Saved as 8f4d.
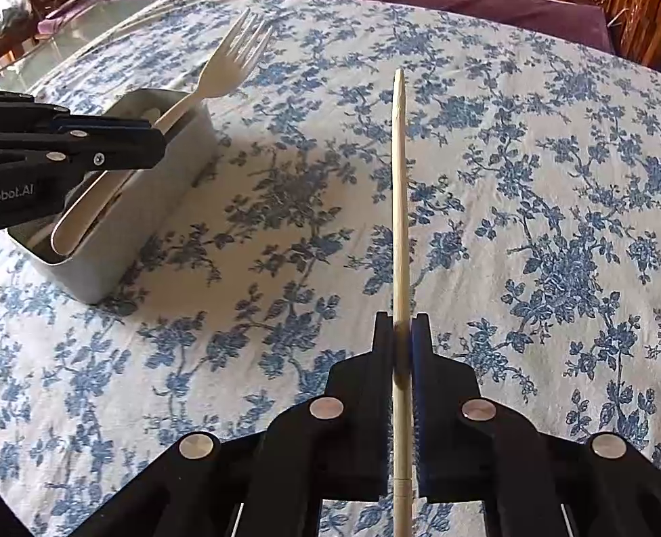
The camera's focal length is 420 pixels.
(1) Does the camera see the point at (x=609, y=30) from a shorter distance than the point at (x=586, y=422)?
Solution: No.
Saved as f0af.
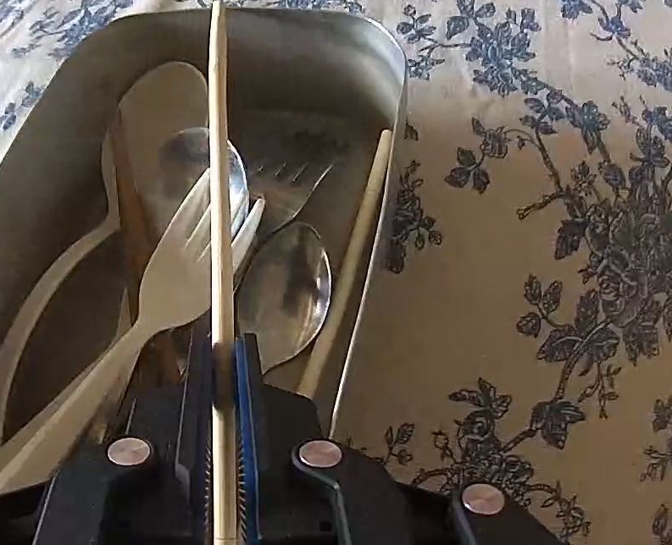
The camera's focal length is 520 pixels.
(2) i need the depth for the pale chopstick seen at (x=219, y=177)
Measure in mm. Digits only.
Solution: 147
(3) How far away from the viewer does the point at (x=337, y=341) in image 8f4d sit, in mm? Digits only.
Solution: 268
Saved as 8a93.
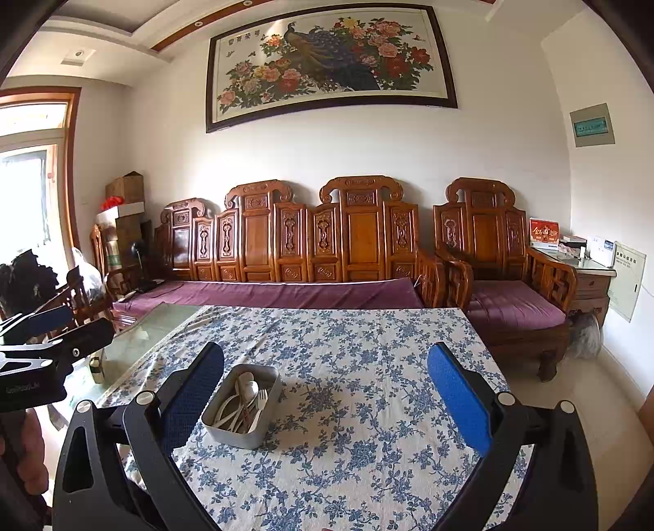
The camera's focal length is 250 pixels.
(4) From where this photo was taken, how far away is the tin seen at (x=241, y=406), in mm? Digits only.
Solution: 477
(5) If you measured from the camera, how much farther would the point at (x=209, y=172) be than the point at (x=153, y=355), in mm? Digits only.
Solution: 1007
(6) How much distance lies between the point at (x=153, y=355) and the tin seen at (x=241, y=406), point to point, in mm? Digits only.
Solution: 431
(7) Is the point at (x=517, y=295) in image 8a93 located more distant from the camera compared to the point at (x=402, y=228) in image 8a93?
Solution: No.
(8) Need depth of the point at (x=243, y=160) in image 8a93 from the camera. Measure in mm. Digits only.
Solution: 1604
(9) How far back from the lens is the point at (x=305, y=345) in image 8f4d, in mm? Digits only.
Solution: 268
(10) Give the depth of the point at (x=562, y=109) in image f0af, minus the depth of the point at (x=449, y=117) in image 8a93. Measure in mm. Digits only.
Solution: -1062
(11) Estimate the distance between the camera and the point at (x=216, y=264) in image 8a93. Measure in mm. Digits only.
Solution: 1736
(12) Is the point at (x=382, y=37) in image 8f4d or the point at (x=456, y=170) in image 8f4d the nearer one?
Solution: point at (x=456, y=170) in image 8f4d
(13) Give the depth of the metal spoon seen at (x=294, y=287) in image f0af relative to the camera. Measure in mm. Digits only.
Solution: 162
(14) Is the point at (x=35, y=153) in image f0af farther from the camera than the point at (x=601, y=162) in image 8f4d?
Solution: No.
